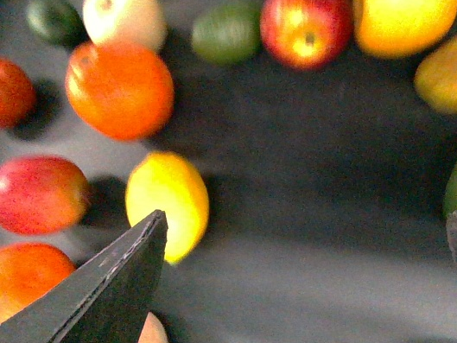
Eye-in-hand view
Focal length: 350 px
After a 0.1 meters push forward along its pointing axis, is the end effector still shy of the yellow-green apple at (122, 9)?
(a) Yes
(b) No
a
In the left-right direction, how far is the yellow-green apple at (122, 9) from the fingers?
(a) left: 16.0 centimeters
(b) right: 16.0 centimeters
a
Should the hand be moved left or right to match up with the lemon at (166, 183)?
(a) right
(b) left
b
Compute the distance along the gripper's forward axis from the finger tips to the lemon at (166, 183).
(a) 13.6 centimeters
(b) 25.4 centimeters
a
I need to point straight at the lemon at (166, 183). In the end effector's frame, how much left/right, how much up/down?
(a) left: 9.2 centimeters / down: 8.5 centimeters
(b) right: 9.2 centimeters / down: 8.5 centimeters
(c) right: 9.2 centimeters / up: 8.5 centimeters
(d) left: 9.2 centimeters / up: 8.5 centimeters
a
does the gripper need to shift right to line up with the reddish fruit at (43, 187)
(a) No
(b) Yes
a
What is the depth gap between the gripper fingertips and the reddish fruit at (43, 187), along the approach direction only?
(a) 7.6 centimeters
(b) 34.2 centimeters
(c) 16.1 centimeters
c
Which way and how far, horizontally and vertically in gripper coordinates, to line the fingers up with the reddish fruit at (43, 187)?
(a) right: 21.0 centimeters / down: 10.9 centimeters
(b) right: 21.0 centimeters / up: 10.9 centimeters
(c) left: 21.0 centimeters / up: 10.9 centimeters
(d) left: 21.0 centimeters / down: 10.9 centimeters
d
